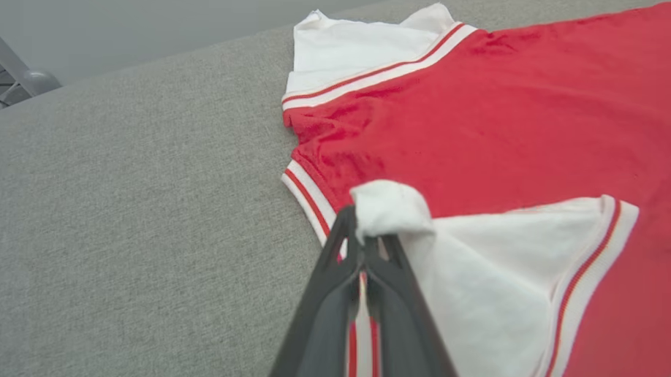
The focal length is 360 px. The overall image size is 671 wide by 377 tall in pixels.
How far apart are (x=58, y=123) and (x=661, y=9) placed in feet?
1.603

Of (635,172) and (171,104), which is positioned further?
(171,104)

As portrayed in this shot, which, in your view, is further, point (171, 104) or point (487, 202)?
point (171, 104)

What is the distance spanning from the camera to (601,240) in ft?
0.553

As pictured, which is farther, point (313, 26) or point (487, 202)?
point (313, 26)

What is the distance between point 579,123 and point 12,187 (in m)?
0.365

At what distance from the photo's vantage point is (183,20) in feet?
1.570

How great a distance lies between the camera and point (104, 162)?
0.232 meters

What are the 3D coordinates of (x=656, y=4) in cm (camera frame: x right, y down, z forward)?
(27.2, -15.7, 28.4)

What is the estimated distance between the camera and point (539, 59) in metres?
0.249

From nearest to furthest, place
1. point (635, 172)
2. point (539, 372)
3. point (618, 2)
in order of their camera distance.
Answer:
point (539, 372) < point (635, 172) < point (618, 2)

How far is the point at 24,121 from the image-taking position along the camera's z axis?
0.271m

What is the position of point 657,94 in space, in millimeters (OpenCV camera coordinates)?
(216, -63, 225)

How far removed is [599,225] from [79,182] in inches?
11.71

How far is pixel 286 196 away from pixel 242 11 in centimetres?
38.9

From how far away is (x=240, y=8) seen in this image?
1.594ft

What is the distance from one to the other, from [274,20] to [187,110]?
318 millimetres

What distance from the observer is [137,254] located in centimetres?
19.2

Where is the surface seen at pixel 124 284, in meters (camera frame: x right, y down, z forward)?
(-0.109, 0.050, 0.184)

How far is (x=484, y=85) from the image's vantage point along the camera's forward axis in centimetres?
23.8

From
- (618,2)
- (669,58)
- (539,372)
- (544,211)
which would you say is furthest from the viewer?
(618,2)

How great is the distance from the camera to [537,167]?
200 mm

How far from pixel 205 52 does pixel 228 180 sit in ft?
0.489
